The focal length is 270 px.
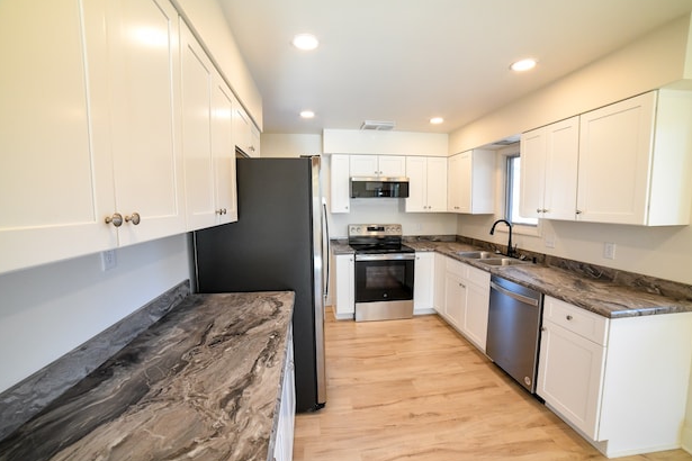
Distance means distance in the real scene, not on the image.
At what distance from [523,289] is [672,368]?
32.8 inches

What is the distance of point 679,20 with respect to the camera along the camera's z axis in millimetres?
1429

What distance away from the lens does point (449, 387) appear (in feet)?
7.39

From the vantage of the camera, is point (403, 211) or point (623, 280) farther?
point (403, 211)

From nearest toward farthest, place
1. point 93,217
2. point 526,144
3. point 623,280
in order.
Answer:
1. point 93,217
2. point 623,280
3. point 526,144

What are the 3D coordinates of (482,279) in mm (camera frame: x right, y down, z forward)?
(1333, 478, 2627)

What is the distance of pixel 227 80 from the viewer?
1.50 metres

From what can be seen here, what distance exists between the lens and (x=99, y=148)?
61 centimetres

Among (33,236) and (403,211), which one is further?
(403,211)

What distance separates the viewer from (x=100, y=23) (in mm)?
609

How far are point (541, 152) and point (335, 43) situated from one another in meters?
1.90

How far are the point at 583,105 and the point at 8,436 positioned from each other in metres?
3.22

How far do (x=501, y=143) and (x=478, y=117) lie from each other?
402mm

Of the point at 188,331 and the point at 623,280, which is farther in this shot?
the point at 623,280

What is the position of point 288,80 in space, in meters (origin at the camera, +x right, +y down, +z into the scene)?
(-0.47, -1.23, 2.20)

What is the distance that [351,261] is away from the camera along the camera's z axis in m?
3.46

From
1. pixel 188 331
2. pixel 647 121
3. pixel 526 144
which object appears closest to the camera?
pixel 188 331

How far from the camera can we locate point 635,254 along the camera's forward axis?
6.07 feet

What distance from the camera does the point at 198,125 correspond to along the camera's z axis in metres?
1.13

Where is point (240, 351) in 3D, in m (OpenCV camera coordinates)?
(-0.45, 0.51, 1.14)

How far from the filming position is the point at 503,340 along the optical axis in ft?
7.65

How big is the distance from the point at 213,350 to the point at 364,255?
94.8 inches

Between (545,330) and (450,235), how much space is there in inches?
95.3
